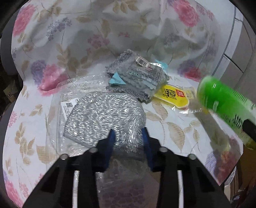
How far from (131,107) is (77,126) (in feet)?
0.287

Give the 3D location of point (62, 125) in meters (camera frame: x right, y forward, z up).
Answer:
(-0.116, 0.144, -0.031)

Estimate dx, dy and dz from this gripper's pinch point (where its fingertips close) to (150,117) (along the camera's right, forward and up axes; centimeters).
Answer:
(4.1, 4.0, 1.9)

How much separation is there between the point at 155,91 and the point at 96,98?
0.122m

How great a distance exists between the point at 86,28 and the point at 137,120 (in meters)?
0.214

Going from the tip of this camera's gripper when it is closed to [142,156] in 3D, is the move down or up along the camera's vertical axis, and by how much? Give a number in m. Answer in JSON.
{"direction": "down", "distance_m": 0.023}

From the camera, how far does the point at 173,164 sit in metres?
0.058

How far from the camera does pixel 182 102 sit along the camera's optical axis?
20.2cm

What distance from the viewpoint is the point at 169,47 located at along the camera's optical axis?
233mm

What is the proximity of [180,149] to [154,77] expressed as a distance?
0.160m

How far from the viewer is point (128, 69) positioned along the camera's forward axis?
8.11 inches

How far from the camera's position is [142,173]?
10.9 centimetres

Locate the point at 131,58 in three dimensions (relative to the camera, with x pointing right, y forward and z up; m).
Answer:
(0.009, 0.228, 0.125)

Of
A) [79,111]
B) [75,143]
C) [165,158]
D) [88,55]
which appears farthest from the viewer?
[88,55]

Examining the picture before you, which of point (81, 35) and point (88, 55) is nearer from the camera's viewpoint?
point (81, 35)

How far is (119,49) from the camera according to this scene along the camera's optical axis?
0.219m

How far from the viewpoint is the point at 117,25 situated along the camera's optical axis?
16.6cm

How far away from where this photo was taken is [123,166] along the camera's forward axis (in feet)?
0.368

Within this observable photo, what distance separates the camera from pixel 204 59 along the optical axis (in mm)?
261

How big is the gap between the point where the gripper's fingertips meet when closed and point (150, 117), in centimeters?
5.9

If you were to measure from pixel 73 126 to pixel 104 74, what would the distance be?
0.170 metres

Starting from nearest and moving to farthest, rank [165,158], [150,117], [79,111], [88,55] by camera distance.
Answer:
[165,158], [79,111], [150,117], [88,55]

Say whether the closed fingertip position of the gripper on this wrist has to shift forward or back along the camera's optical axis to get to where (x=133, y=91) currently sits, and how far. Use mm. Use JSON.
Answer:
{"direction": "forward", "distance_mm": 53}

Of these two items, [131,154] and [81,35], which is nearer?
[131,154]

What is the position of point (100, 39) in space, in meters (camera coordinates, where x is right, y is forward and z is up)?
(-0.064, 0.182, 0.158)

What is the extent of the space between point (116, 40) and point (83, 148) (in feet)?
0.775

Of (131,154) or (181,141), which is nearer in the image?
(131,154)
